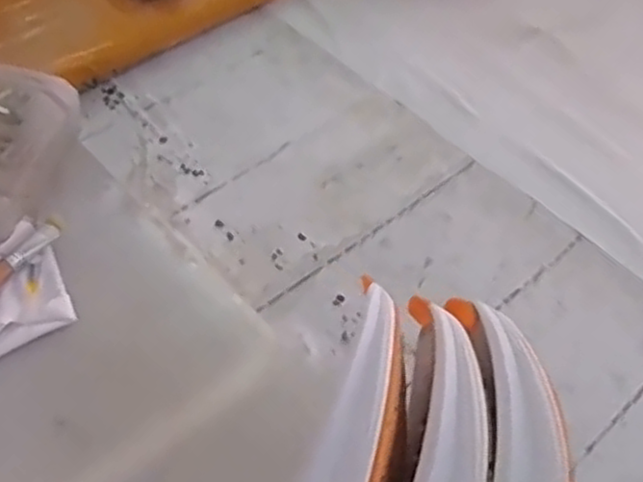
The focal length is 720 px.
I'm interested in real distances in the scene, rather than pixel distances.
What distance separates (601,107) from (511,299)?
0.33 m

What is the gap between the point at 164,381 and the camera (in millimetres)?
511

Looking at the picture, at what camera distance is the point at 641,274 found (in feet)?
2.33

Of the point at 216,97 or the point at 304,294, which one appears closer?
the point at 304,294

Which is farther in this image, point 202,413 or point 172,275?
point 172,275

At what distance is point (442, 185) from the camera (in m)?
0.73

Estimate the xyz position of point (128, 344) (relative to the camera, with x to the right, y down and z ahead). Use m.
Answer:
(-0.144, 0.078, 0.520)

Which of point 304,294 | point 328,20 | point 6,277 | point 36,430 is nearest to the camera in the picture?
point 36,430

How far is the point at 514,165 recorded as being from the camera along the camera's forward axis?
778mm

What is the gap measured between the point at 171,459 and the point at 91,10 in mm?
489

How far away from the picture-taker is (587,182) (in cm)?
78.1

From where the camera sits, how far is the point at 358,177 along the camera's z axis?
2.352 feet

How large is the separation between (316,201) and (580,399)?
0.936 ft

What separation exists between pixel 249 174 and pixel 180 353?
22.9cm

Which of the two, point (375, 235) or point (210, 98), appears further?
point (210, 98)

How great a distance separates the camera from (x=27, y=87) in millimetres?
565

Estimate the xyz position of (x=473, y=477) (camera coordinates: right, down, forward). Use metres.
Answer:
(0.062, 0.098, 0.301)

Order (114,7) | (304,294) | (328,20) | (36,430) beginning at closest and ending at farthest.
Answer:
(36,430) → (304,294) → (114,7) → (328,20)

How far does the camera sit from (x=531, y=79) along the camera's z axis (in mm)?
877

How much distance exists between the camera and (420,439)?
31.3cm

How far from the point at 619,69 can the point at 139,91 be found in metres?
0.58

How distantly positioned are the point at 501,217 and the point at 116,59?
417 millimetres

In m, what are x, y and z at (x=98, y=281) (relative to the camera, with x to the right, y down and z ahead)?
(-0.173, 0.031, 0.539)
